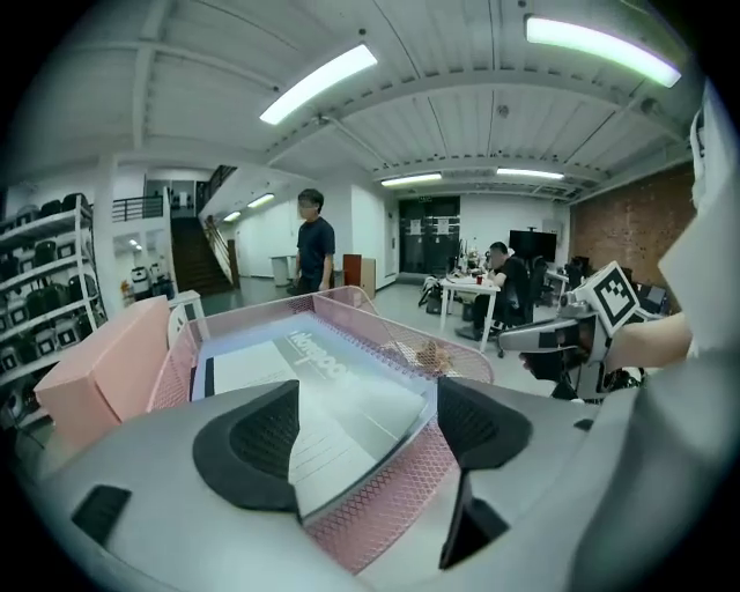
What's the as-the-crow-flies distance from the spot at (217,222) to the spot at (434,206), in m?
Answer: 6.55 m.
Depth to the spot at (448,150), please. Answer in m.
Answer: 2.41 m.
What's the distance from my viewpoint to the spot at (217,222), in m?
Answer: 4.11 m.
how far away is the spot at (275,194) from the camera in this shot
Answer in m.
Answer: 3.92 m.
How far into the scene is the spot at (429,238), counting from the camera, in m?
Answer: 4.90 m.
Tell me the distance from the viewpoint to the spot at (372,296). Answer in m.
Answer: 3.86 m.
How far from the camera would you say the spot at (280,271) is, in m?
Answer: 3.98 m.
i need the depth for the spot at (434,206)
Answer in m.
Answer: 4.57 m.
